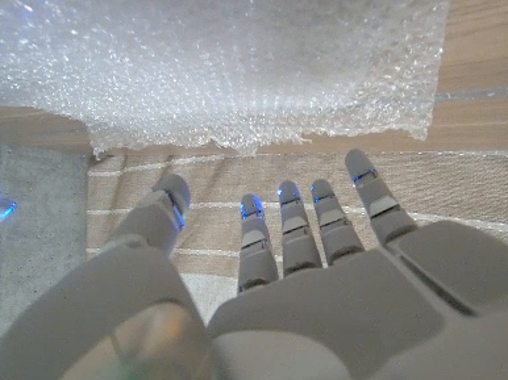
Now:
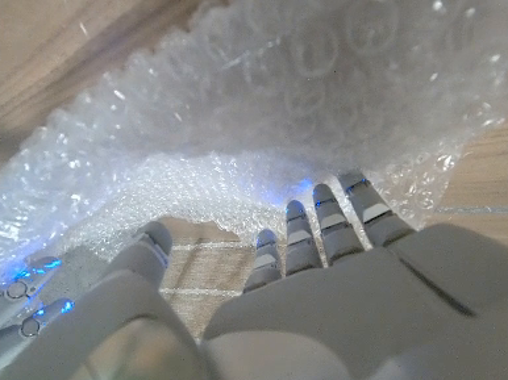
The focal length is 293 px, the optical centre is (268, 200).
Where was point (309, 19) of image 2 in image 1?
out of view
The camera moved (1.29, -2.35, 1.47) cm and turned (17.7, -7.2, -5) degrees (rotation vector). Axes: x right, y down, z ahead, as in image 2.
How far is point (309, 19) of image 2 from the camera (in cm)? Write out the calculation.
Match in image 1: out of view, so can't triangulate
Depth ≈ 7.7 cm
